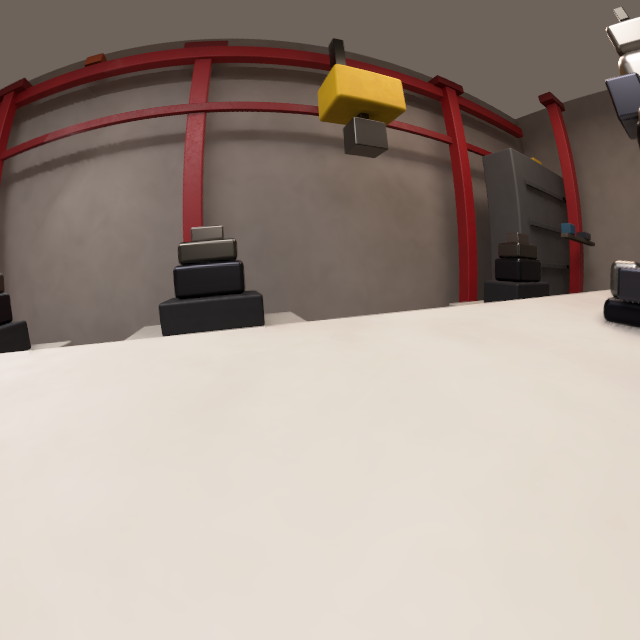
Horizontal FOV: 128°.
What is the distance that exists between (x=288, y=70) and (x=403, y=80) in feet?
4.64

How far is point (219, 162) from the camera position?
250.7 cm

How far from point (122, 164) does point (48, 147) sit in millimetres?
1178

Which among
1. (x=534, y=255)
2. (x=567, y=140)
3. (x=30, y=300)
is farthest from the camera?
(x=567, y=140)

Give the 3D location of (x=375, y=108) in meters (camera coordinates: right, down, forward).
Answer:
(0.429, -1.634, 1.764)

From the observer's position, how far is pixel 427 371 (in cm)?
20.0

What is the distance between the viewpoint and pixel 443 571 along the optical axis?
50 mm

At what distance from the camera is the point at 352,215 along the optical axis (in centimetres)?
304.5

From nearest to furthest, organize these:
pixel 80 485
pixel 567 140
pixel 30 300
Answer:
pixel 80 485, pixel 30 300, pixel 567 140

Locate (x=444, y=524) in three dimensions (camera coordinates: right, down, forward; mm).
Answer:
(39, 64, 68)

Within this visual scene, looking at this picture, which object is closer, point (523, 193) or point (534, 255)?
point (534, 255)

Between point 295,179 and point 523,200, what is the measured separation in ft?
8.72

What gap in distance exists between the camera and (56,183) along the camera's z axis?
1.92m

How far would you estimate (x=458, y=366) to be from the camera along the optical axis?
8.00 inches

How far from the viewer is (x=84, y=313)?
2286 mm

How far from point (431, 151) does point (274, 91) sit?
219.3 centimetres

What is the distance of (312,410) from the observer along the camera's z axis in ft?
0.51

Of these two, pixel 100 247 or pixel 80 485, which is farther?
pixel 100 247

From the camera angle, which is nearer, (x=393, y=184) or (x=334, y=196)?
(x=334, y=196)

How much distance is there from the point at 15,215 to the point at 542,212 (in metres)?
6.42

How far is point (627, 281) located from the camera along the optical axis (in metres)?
0.23

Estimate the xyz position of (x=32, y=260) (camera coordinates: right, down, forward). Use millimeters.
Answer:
(-3160, -654, 1957)

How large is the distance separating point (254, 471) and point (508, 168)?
12.436 ft
